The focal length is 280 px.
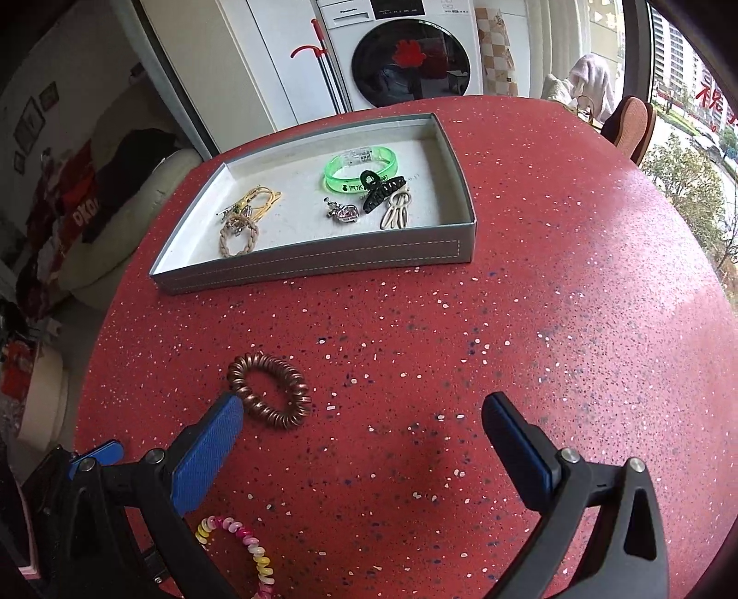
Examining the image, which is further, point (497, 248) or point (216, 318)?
point (216, 318)

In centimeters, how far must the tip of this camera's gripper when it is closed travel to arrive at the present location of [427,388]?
4.2

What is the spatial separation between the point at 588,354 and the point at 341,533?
17.6 centimetres

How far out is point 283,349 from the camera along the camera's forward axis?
18.6cm

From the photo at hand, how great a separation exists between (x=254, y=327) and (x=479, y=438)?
0.552 feet

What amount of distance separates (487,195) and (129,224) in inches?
44.11

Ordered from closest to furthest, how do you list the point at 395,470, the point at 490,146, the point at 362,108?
1. the point at 395,470
2. the point at 490,146
3. the point at 362,108

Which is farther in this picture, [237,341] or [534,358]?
[237,341]

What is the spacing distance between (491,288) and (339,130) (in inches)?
10.41

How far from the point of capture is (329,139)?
0.303 meters

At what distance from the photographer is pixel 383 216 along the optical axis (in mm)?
219

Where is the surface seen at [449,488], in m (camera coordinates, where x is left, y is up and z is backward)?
(-0.044, -0.088, -0.120)

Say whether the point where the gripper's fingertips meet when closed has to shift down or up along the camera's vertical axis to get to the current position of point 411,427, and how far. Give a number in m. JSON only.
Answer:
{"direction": "down", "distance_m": 0.024}

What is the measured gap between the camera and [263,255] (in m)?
0.191

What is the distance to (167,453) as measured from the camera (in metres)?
0.064

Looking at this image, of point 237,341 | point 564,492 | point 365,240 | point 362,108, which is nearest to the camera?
point 564,492

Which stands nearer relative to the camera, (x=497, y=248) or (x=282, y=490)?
(x=282, y=490)

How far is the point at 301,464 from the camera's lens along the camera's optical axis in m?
0.143

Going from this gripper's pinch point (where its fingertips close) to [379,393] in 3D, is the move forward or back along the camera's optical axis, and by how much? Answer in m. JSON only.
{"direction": "forward", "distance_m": 0.026}

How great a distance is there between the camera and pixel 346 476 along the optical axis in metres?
0.135

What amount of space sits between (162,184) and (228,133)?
0.321 m

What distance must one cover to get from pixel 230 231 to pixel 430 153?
0.232m

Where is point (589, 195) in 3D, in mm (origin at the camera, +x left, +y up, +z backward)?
(-226, 118, -194)

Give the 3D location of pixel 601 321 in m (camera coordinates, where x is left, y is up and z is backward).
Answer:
(-0.159, -0.004, -0.138)

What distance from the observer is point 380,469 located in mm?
133

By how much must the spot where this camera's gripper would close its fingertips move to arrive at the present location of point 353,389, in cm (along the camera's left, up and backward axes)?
(0.6, -0.7, -3.1)

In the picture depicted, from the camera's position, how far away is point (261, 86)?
28.33 inches
